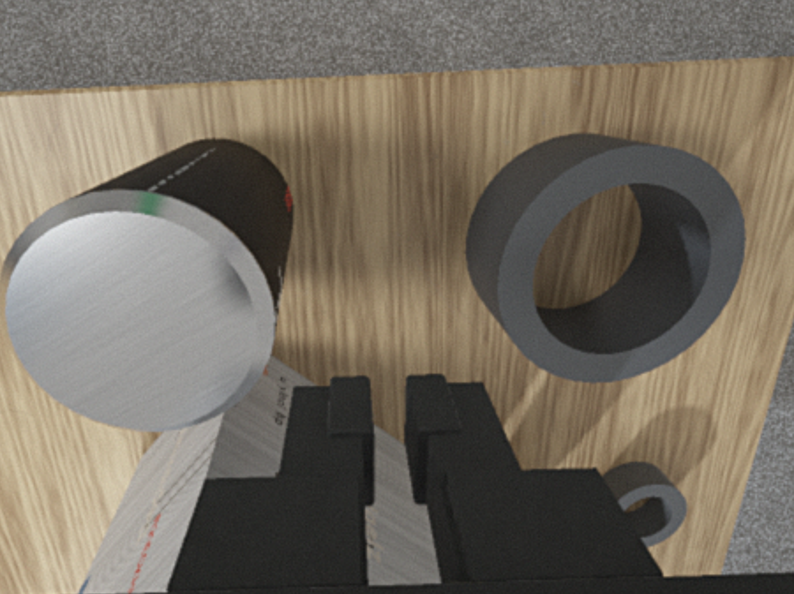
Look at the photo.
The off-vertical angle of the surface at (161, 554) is 0°.
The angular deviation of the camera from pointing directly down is 25°.
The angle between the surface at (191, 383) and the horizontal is 0°.
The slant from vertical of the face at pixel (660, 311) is 0°.
